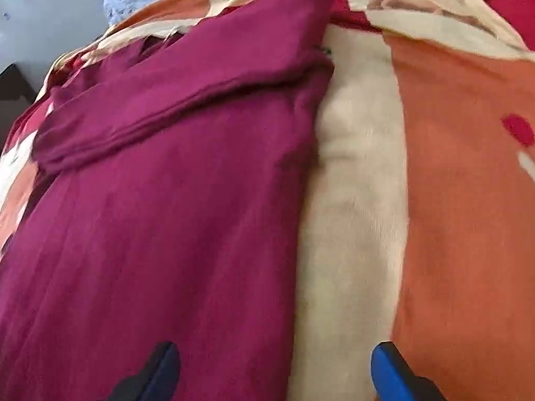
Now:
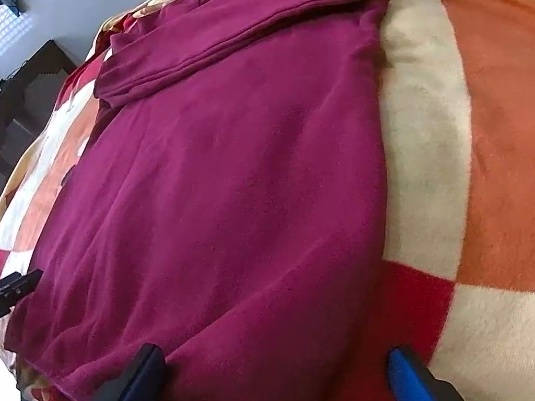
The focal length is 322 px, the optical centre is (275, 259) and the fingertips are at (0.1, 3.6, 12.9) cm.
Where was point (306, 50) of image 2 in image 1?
[233, 140]
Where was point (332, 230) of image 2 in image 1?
[233, 400]
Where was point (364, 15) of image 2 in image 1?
[300, 97]
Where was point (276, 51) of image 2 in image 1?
[203, 137]
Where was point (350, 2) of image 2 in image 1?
[284, 81]
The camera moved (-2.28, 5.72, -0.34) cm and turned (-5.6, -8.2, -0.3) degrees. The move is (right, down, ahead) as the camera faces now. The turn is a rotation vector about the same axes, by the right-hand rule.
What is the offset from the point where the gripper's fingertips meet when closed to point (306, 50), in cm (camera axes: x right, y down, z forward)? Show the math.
In image 1: (233, 140)
Lens distortion: too large to triangulate
Depth: about 20.2 cm
Right of the camera: about 2.4 cm
Down from the camera: about -15.6 cm
From the fingertips = (right, down, depth) - fingertips = (2.4, -15.6, 20.2) - (0.1, 3.6, 12.9) = (2.3, -19.2, 7.3) cm
If I closed now, would that point be between the fingertips? no
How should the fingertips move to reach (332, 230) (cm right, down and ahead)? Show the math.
In image 1: (233, 400)
Lens distortion: too large to triangulate
Depth: about 13.0 cm
Right of the camera = (x - centre x) * depth / focal length = (332 - 275) * 13.0 / 322 = 2.3 cm
Down from the camera = (y - centre y) * depth / focal length = (230 - 259) * 13.0 / 322 = -1.2 cm
From the fingertips = (right, down, depth) - fingertips = (2.3, -1.2, 13.0) - (0.1, 3.6, 12.9) = (2.2, -4.8, 0.1) cm
If I closed now, would that point be between the fingertips? no
